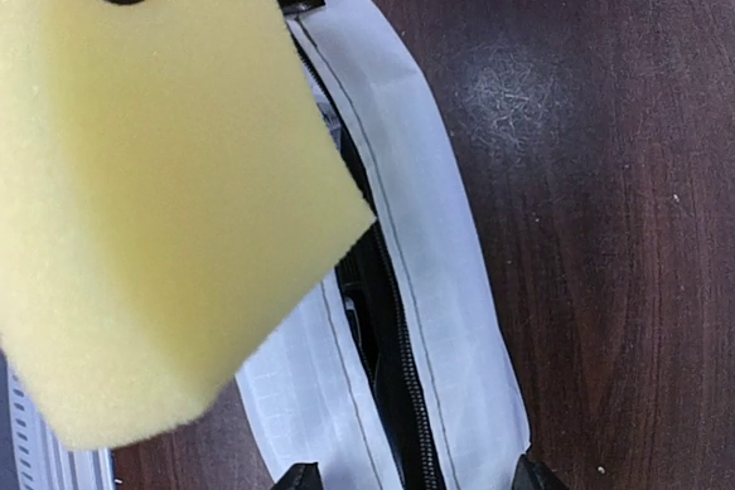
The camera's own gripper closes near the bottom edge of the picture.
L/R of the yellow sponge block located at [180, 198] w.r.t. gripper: left
